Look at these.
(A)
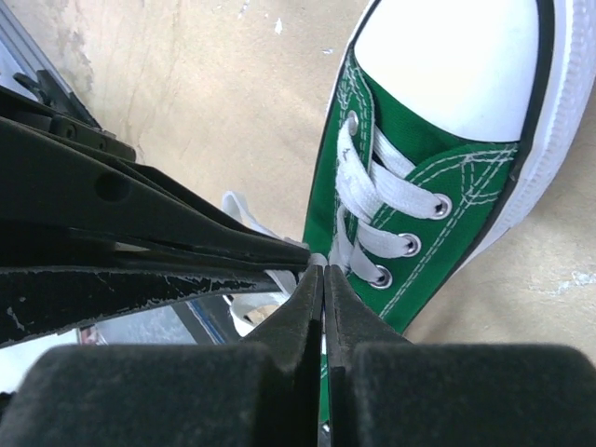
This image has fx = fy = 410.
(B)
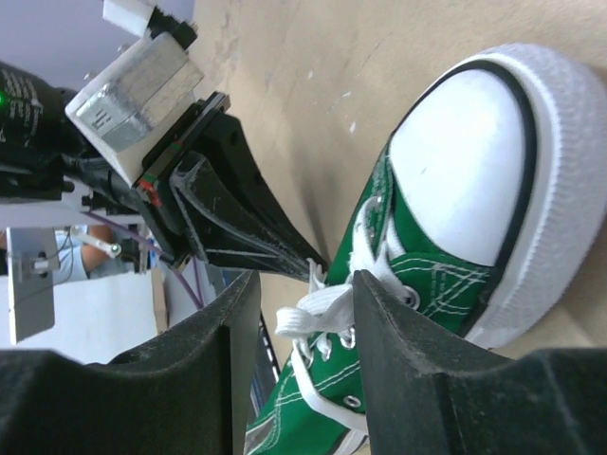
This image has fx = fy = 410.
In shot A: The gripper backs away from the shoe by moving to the left.
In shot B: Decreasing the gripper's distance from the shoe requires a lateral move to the right.
